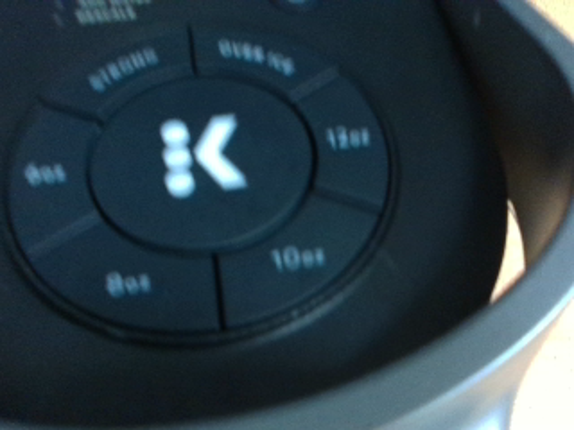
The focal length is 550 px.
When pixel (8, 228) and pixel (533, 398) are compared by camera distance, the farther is pixel (533, 398).
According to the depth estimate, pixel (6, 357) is 0.14 m from the camera.
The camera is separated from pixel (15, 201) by 0.15 m.
